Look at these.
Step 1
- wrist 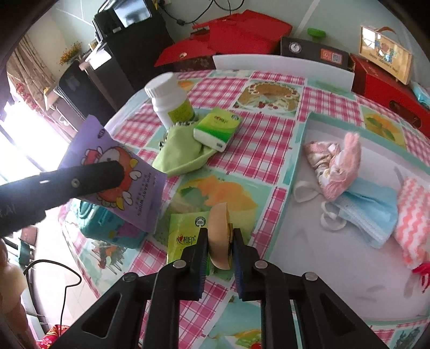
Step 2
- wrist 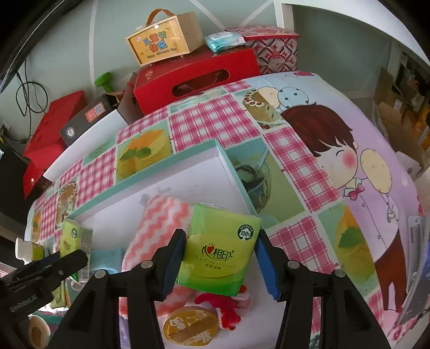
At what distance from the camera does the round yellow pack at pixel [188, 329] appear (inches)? 4.1 inches.
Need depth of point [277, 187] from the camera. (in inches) 7.0 inches.
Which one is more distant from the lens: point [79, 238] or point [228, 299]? Point [79, 238].
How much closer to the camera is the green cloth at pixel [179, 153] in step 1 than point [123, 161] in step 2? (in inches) 1.8 inches.
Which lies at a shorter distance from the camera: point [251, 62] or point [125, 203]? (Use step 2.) Point [125, 203].
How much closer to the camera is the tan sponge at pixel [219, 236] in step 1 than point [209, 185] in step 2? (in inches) 3.7 inches.
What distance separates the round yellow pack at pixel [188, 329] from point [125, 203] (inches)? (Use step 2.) 7.2 inches.
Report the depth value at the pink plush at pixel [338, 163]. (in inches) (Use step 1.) 4.5 inches.
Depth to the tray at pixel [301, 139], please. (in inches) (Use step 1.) 6.5 inches.
